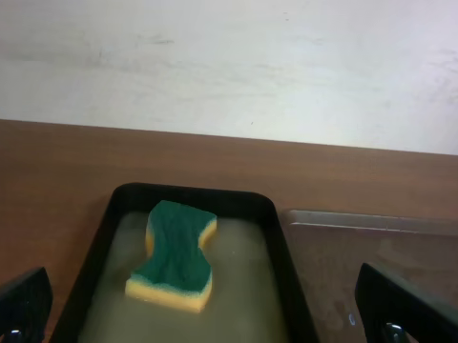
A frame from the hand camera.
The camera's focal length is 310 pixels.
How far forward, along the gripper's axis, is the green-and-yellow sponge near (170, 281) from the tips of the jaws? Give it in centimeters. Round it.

Approximately 12 cm.

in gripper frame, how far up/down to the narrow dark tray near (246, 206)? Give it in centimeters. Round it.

Down: 13 cm.

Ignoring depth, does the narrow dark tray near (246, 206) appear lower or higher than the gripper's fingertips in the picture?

Higher.

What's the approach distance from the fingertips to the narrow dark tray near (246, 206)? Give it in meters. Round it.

Approximately 0.25 m.

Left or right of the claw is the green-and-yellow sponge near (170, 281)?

Left.

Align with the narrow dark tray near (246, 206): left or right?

Right.

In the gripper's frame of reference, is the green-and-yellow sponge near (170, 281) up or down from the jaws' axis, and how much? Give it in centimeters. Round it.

Down: 13 cm.

